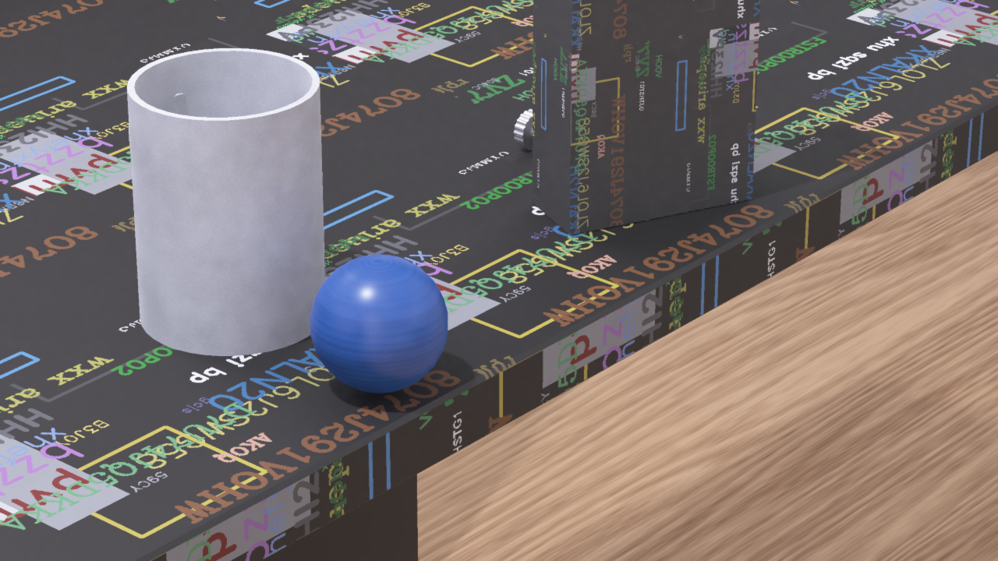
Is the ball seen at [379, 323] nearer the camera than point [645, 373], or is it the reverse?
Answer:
The ball seen at [379, 323]
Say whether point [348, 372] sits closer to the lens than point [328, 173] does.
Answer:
Yes
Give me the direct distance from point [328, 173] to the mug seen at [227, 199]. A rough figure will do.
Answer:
0.2 m
